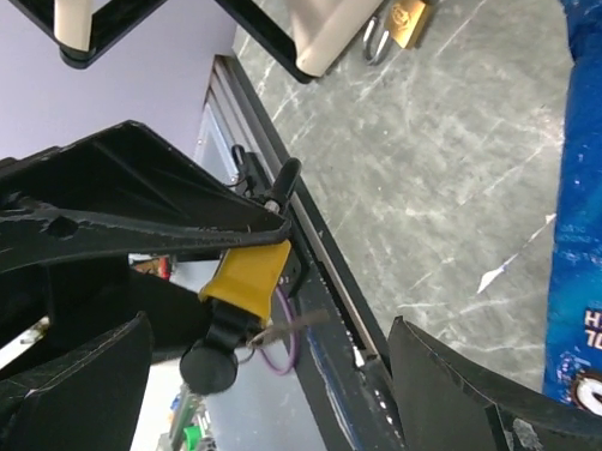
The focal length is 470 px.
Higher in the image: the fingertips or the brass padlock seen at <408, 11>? the brass padlock seen at <408, 11>
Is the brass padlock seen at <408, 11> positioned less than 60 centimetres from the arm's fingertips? yes
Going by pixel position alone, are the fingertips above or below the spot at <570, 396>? above
